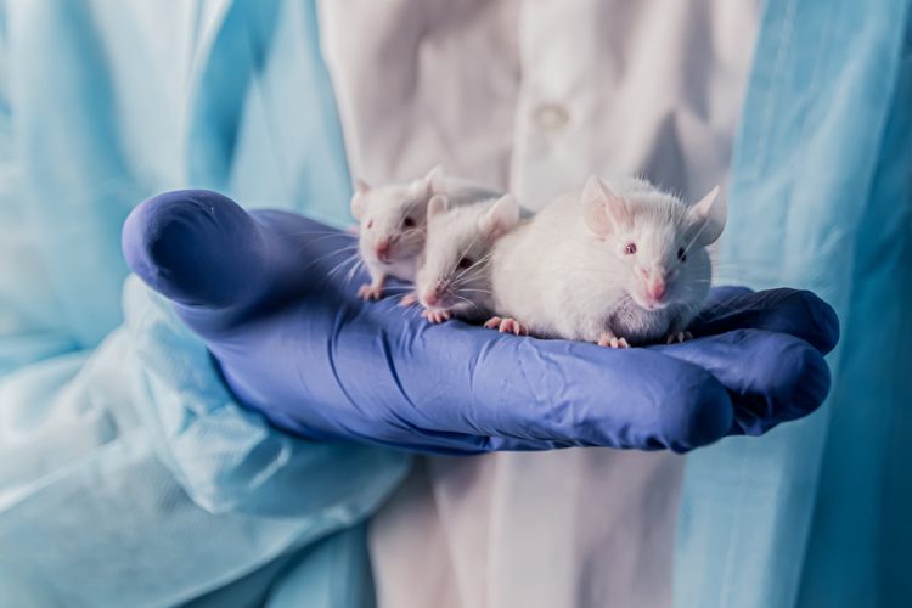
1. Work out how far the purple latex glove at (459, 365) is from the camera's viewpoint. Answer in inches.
Roughly 15.0 inches.
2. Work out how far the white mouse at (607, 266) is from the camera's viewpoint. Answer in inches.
Roughly 13.7 inches.
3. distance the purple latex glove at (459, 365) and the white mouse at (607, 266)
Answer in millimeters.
Approximately 58 millimeters.
